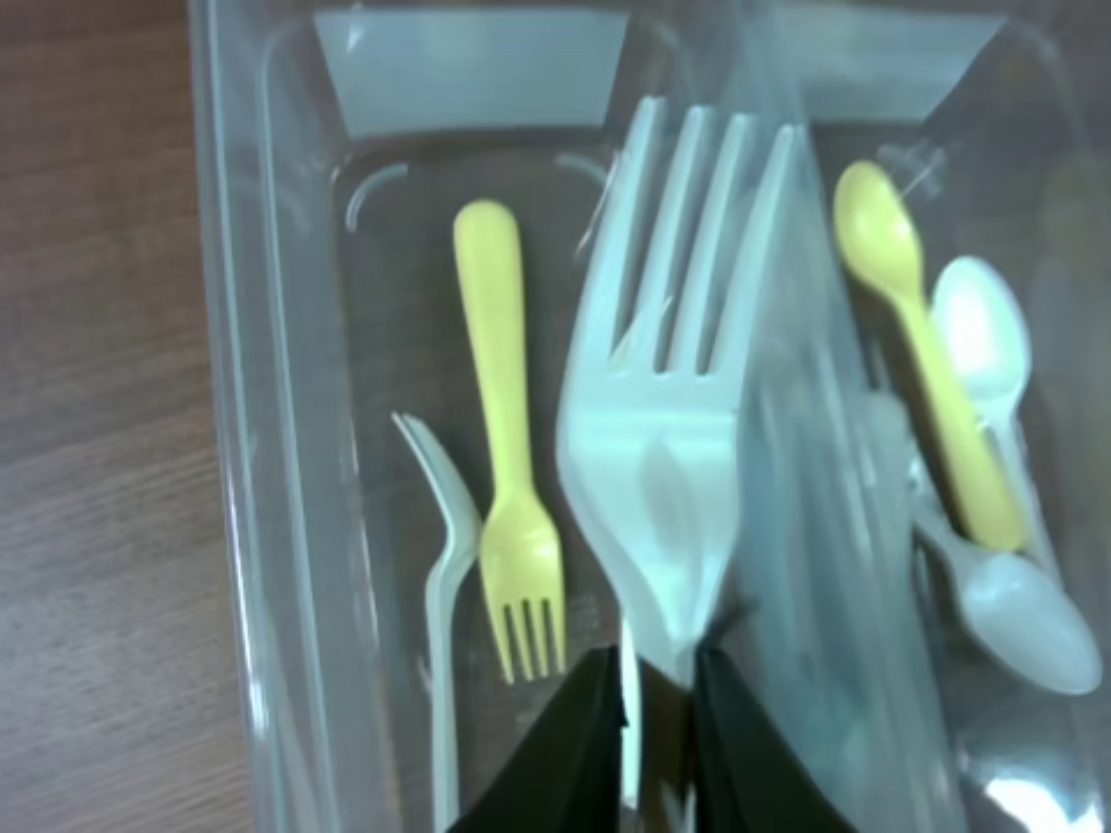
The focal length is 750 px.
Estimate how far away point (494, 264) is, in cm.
25.9
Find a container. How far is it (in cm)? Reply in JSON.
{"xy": [387, 112], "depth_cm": 25.2}
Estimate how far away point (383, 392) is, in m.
0.254
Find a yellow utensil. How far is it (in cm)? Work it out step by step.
Position in the image: (519, 540)
Edge pixels: (475, 202), (534, 675)
Apparent size = sqrt((534 - 475)^2 + (675 - 202)^2) = 477 px
Physical size ≈ 16.2 cm
Distance from the camera = focal length * physical size / apparent size = 750 * 16.2 / 477 = 25.5 cm
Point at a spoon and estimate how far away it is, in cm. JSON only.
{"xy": [977, 313], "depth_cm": 28.8}
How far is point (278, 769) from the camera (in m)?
0.224
